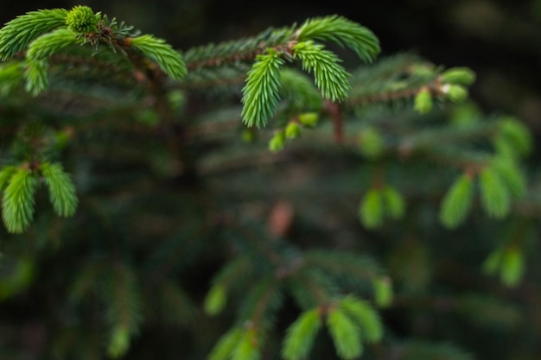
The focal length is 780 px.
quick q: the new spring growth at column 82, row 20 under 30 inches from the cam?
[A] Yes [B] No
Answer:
A
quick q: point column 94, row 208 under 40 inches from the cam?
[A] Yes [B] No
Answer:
A
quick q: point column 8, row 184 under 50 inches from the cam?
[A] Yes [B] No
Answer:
A
